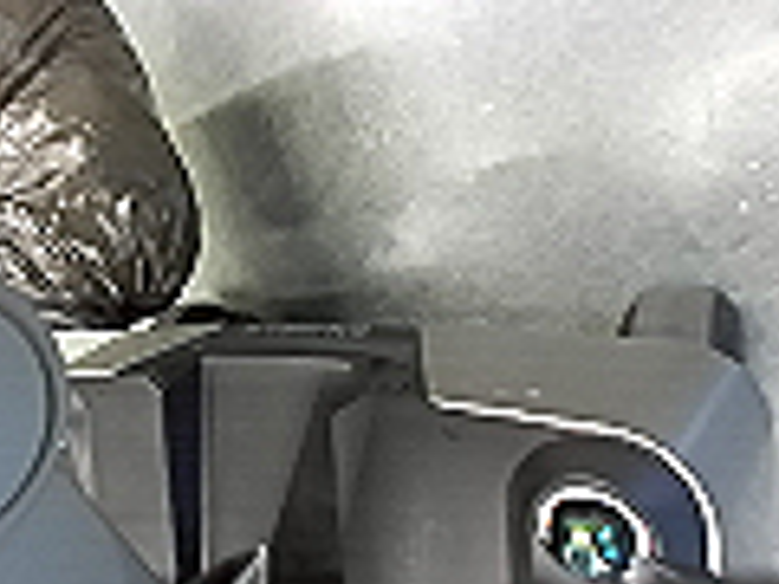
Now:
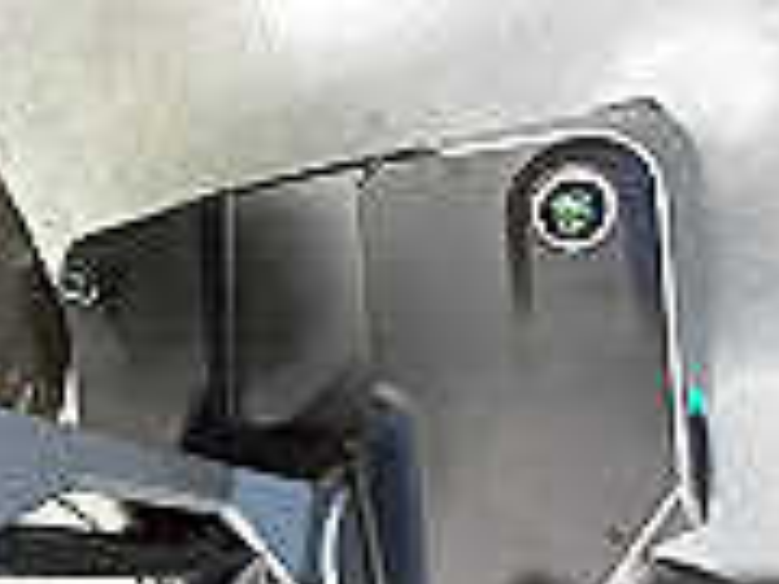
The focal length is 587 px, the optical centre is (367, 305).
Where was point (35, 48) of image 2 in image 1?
hidden
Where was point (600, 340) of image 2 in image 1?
out of view
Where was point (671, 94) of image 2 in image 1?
[751, 266]
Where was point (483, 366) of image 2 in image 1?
out of view
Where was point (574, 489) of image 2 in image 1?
out of view
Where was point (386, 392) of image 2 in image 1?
out of view
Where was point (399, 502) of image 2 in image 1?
out of view
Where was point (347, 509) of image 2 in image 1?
out of view
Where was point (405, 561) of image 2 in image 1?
out of view
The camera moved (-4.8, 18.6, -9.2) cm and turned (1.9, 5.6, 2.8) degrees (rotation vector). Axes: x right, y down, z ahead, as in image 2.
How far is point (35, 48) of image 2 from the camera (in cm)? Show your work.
Same point in image 1: hidden, so can't triangulate
Estimated depth ~ 102.3 cm
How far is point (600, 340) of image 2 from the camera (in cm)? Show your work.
Same point in image 1: out of view, so can't triangulate
Estimated depth ~ 40.3 cm
